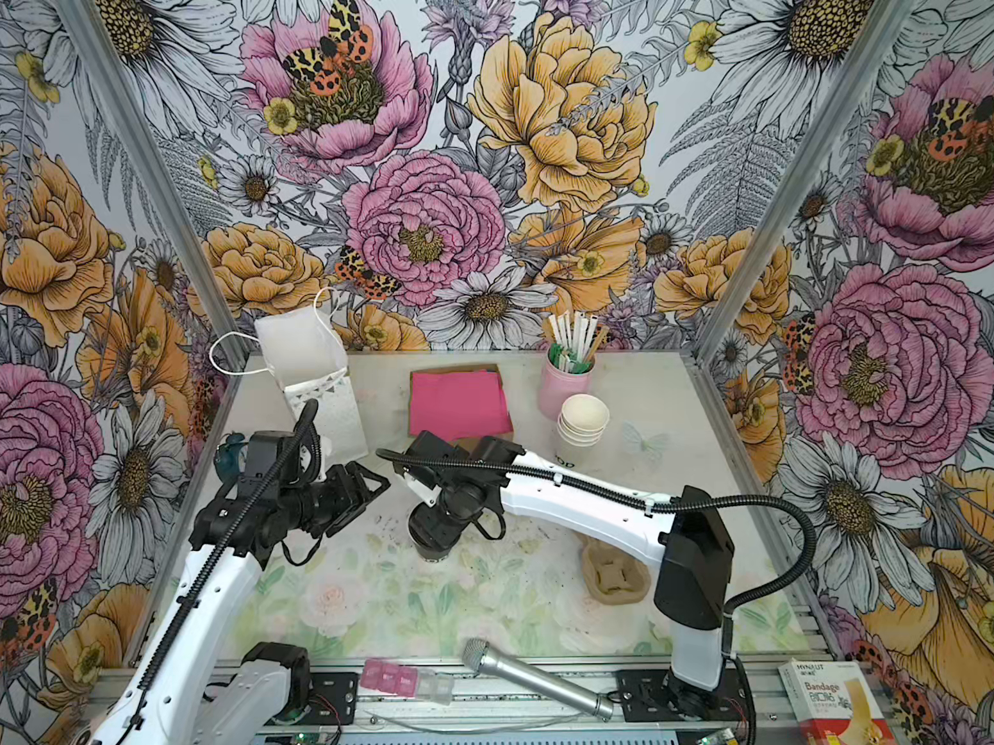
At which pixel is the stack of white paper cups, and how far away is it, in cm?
(582, 419), 95.0 cm
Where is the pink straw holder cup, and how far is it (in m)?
(563, 377), 0.995 m
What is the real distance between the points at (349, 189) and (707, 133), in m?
0.668
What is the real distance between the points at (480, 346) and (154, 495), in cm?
79.2
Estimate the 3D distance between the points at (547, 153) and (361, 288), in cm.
48.9
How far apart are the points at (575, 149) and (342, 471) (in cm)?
71.3
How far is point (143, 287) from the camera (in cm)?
89.0
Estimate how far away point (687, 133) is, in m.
0.875
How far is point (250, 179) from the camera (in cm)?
93.0
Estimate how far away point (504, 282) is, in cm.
111.8
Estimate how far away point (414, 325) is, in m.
1.213
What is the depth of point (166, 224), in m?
0.947
